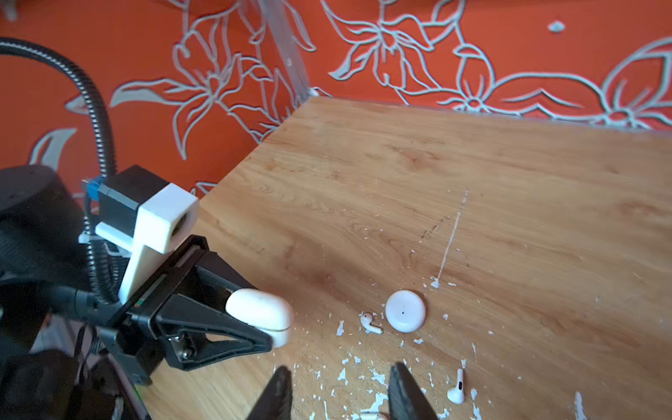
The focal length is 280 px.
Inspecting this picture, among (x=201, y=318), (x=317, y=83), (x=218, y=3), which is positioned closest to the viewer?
(x=201, y=318)

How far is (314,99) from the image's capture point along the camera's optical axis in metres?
0.846

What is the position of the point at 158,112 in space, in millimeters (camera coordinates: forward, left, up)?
(629, 386, 197)

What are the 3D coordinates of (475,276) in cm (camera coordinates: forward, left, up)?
(36.9, -18.4, -8.2)

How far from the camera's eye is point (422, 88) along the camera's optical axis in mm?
658

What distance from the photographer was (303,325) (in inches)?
15.72

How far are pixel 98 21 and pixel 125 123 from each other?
166 millimetres

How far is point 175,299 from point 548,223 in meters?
0.449

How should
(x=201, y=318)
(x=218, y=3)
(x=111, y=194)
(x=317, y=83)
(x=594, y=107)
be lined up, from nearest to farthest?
(x=111, y=194)
(x=201, y=318)
(x=594, y=107)
(x=218, y=3)
(x=317, y=83)

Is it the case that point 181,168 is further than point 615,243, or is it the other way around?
point 181,168

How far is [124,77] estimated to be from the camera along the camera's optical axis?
22.46 inches

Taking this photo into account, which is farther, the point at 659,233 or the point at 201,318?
the point at 659,233

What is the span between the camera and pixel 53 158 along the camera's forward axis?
52.3 centimetres

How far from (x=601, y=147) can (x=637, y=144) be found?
4.2cm

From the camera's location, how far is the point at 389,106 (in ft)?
2.289

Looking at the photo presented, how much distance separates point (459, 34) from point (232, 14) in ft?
1.717

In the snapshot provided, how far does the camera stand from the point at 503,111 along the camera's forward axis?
0.578 meters

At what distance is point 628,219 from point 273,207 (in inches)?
21.81

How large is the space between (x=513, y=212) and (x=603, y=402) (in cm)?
22.7

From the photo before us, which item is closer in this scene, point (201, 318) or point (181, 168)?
point (201, 318)

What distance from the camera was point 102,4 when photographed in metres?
0.522

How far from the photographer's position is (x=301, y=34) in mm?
774

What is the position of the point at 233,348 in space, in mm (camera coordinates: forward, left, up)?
(214, 78, -99)
